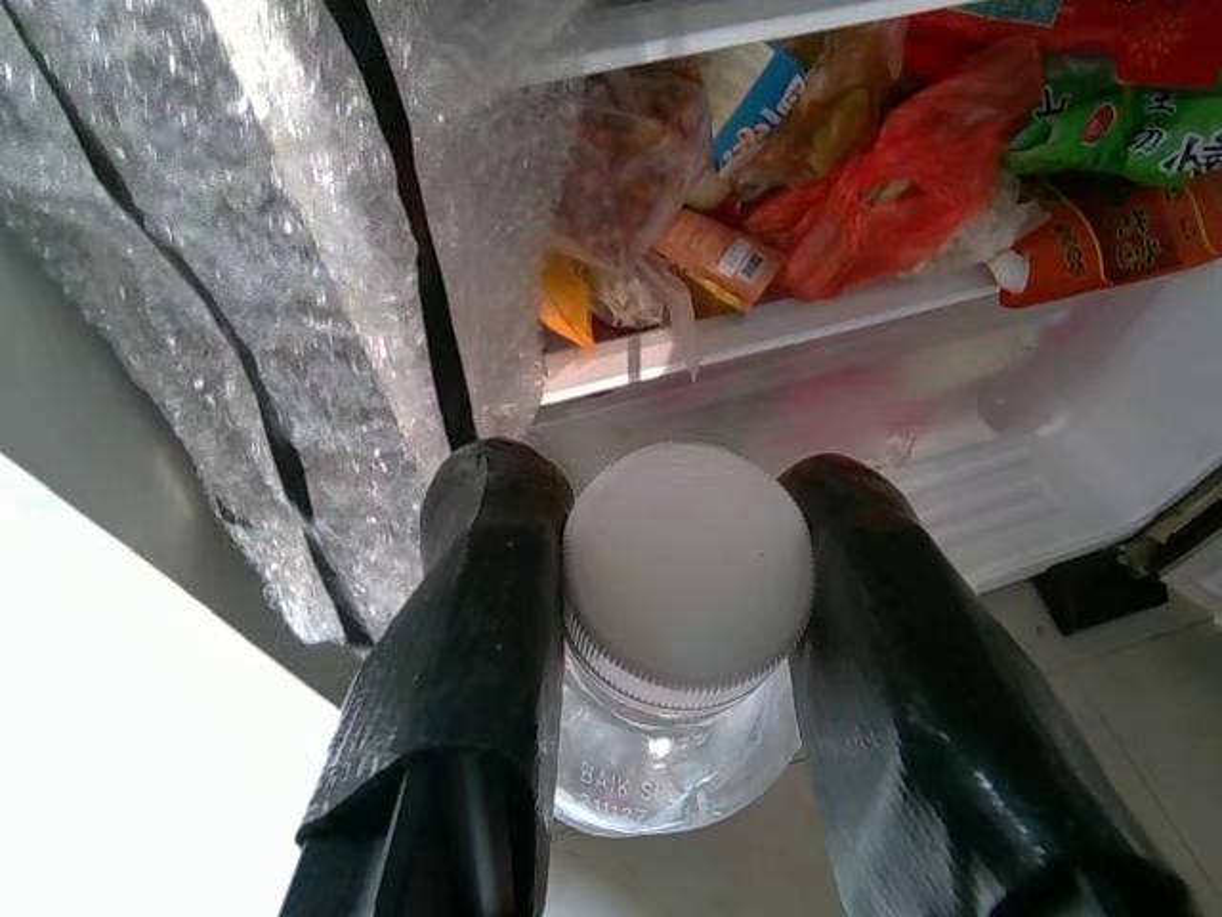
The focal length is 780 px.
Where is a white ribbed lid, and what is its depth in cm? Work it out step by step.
Position in the image: (690, 564)
Opposite edges: (688, 444), (688, 707)
Apparent size = 707 - 444 = 263 px
Physical size ≈ 2.9 cm
Distance from the camera = focal length × physical size / apparent size = 780 × 2.9 / 263 = 8.6 cm
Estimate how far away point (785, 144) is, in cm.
50.0
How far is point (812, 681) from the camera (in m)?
0.083
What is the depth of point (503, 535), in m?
0.078
